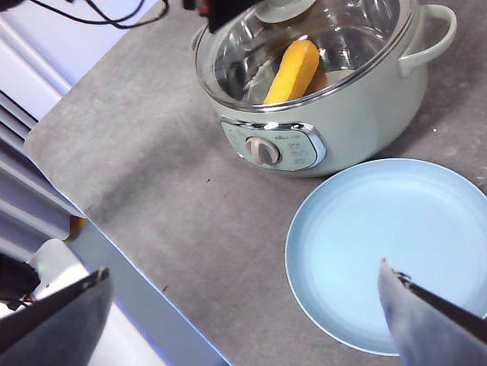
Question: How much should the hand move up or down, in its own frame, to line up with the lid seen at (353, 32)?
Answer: Up by 97 millimetres.

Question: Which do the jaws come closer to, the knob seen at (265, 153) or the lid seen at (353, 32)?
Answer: The knob.

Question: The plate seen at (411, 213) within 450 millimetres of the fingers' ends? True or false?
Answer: True.

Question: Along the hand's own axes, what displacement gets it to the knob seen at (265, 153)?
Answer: Right by 19 millimetres / down by 26 millimetres / forward by 288 millimetres.

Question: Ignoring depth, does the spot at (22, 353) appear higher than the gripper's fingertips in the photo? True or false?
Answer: False.

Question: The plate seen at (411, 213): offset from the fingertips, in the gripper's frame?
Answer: Right by 168 millimetres / down by 80 millimetres / forward by 252 millimetres.

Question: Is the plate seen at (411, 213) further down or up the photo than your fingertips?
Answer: Up.

